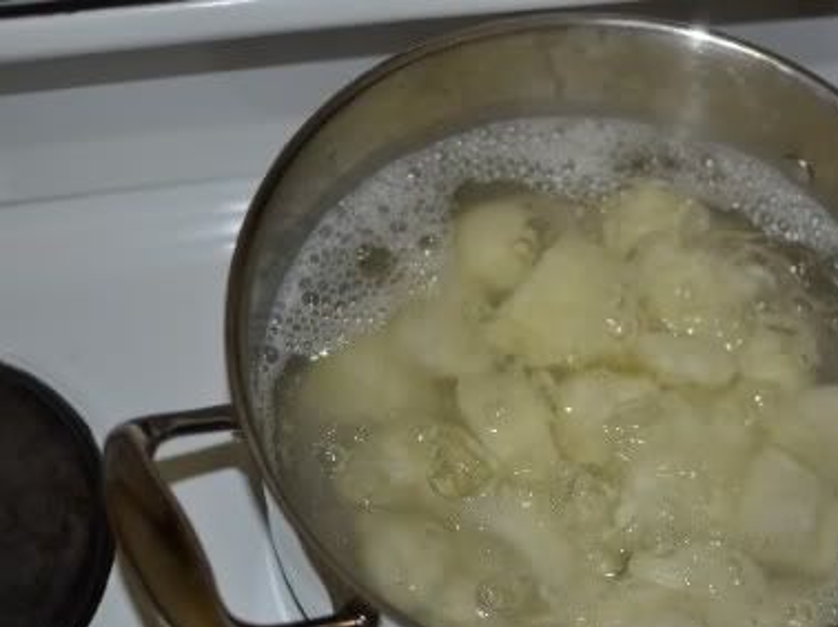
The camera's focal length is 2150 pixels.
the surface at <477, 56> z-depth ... 79.2 centimeters.
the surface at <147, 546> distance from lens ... 68.1 centimeters.
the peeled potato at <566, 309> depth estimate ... 80.4 centimeters.
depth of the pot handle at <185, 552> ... 68.4 centimeters.
